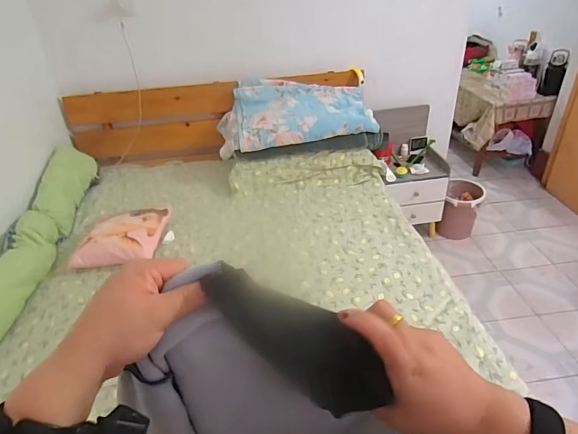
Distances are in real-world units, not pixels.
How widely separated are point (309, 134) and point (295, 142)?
2.64 inches

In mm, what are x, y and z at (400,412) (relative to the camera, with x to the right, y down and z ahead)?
(93, 164, 335)

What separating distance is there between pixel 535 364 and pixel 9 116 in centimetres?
229.4

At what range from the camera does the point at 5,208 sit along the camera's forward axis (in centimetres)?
146.9

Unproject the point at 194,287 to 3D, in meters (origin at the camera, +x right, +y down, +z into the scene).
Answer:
(-0.078, 0.058, 0.322)

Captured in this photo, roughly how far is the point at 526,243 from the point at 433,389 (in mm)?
2056

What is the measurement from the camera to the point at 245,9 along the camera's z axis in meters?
1.837

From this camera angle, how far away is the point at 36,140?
166.0 centimetres

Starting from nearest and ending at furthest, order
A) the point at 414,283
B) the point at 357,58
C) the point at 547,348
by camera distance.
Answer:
the point at 414,283
the point at 547,348
the point at 357,58

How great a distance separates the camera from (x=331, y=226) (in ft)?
4.891

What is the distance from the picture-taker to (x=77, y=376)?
27.3cm

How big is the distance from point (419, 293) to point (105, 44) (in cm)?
166.4

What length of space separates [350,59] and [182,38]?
0.834m

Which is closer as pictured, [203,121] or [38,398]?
[38,398]

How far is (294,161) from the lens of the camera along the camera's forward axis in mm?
1697

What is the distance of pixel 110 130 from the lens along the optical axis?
1866 millimetres

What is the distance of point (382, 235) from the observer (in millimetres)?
1435

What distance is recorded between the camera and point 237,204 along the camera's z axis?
1.630 m

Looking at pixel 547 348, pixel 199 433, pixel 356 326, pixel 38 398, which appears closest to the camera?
pixel 38 398

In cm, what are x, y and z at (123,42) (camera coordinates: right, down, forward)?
(-73.6, -77.8, 168.1)

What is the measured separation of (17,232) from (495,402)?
5.011 ft

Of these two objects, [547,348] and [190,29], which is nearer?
[547,348]

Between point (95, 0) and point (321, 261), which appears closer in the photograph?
point (321, 261)
